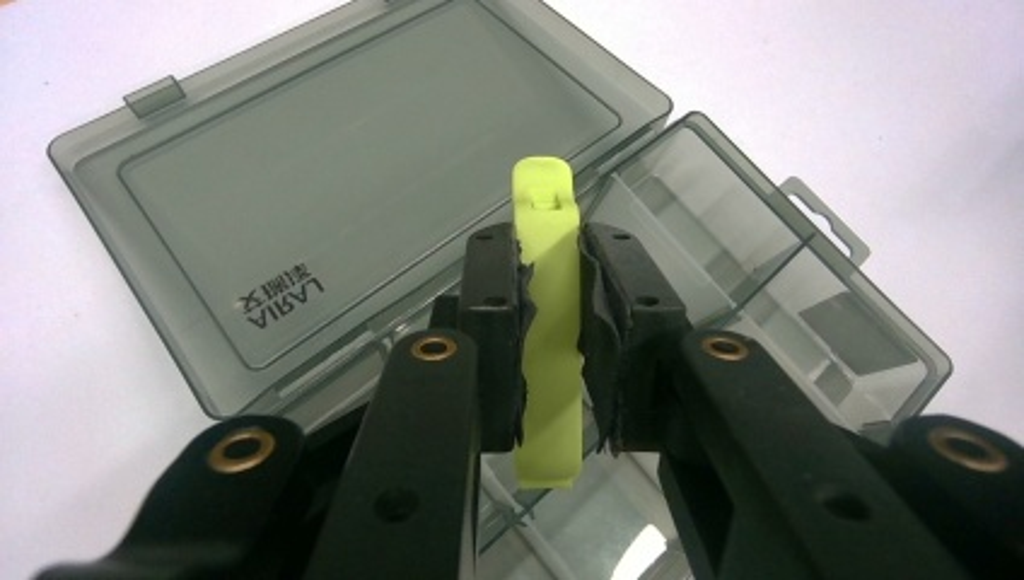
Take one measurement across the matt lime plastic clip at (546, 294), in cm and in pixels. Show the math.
Physical size ≈ 6.3 cm
Opposite edges: (545, 158), (548, 486)
Size in pixels = √((548 − 545)² + (486 − 158)²) = 328 px
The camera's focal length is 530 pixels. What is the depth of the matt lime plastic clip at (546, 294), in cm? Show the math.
Distance from the camera = focal length × physical size ÷ size in pixels = 530 × 6.3 ÷ 328 = 10.2 cm
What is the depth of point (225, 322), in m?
0.174
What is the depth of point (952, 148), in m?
0.275
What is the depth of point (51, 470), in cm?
16.5
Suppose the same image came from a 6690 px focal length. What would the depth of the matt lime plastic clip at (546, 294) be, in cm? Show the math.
Distance from the camera = focal length × physical size ÷ size in pixels = 6690 × 6.3 ÷ 328 = 128.5 cm
